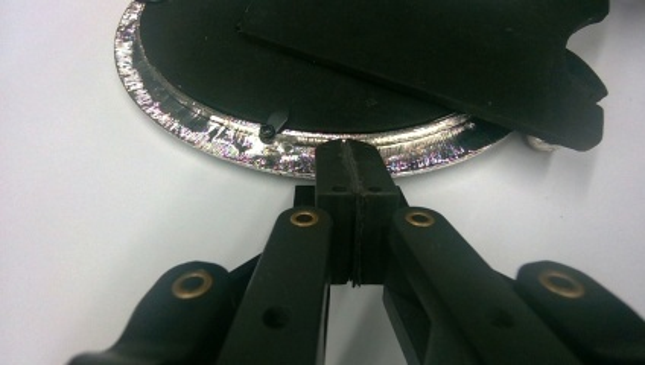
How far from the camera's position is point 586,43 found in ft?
0.442

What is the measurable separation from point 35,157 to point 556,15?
21.6cm

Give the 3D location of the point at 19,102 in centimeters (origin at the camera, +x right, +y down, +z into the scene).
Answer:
(-12.9, -3.4, 14.0)

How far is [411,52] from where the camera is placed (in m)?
0.117

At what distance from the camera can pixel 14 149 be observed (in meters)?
0.129

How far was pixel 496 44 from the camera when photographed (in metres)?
0.120

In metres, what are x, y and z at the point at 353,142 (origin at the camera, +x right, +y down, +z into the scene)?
(0.010, -0.013, 0.104)

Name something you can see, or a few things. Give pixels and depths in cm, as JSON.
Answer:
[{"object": "cloth", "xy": [426, 63], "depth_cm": 11.3}, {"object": "plate", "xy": [230, 140], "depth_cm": 10.7}]

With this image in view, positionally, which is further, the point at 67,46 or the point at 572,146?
the point at 67,46

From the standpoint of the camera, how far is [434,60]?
0.114 metres

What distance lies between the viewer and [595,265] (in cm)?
9.7

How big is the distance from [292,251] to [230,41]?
100mm

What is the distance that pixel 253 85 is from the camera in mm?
116

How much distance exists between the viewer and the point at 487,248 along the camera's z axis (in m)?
0.102

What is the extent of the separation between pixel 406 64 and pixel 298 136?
0.046 metres

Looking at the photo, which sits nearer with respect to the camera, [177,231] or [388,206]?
[388,206]

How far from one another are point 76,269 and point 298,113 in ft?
0.294

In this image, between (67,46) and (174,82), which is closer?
(174,82)
